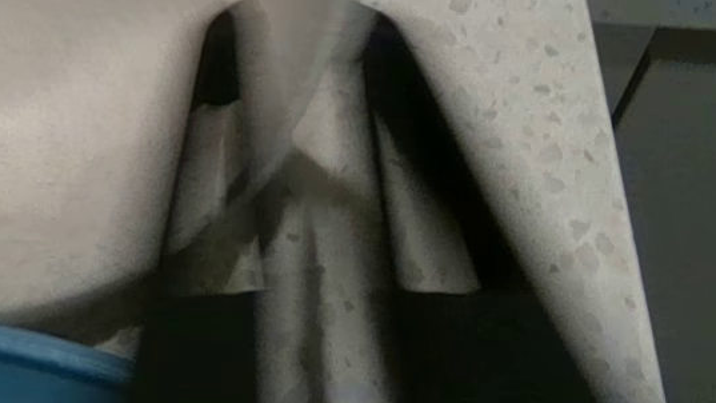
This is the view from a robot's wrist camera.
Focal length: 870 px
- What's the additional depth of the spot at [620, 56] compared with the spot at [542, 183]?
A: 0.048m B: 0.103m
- B
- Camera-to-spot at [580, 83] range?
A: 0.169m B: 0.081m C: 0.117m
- A
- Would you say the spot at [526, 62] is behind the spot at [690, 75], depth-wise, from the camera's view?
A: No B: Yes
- A
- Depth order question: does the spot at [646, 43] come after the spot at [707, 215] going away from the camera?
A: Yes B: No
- B
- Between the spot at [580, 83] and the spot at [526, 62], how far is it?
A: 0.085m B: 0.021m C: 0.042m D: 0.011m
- D
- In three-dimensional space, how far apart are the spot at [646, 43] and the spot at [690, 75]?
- 0.023m
